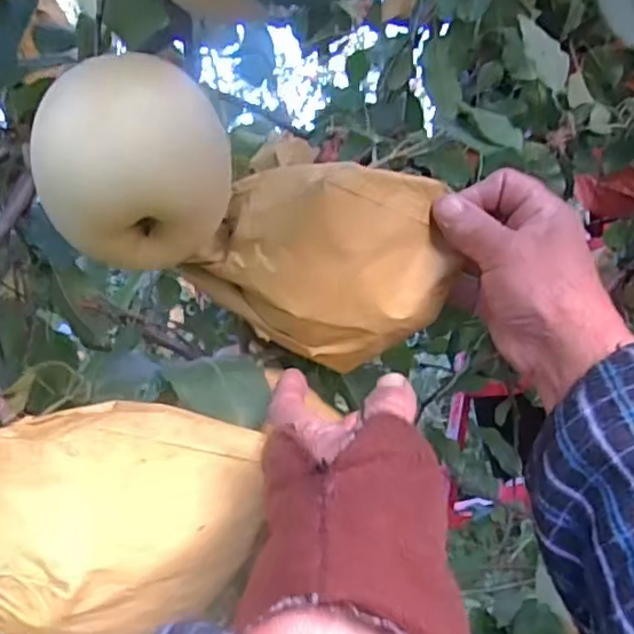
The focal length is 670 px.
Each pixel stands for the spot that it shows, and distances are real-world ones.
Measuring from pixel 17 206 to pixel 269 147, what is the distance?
59.6 cm

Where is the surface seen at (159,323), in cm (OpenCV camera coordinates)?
(-17.1, 0.7, 73.1)

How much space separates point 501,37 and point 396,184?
515mm

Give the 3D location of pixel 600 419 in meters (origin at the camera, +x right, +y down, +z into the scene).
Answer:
(0.100, 0.036, 0.237)

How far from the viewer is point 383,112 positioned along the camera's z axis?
29.66 inches

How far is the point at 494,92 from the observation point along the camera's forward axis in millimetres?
711

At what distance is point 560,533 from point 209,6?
2.531 feet

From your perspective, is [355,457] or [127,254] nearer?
[355,457]

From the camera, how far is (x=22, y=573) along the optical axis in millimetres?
225

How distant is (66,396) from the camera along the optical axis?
288mm

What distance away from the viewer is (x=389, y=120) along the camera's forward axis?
2.449 feet

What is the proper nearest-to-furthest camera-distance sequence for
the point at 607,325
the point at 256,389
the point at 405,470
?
the point at 405,470 < the point at 607,325 < the point at 256,389

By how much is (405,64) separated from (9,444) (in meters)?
0.638

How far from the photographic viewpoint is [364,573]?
0.184 meters

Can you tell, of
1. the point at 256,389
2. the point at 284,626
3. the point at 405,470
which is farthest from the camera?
the point at 256,389

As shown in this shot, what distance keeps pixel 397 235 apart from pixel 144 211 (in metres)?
0.125

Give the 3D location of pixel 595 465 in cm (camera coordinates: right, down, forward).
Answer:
(9.8, 5.2, 23.6)

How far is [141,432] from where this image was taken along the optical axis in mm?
247

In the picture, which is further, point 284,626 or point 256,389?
point 256,389

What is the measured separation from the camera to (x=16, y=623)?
23.0 cm

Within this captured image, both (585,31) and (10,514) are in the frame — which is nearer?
(10,514)

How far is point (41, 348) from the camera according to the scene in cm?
60.8

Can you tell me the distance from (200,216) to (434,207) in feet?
0.392
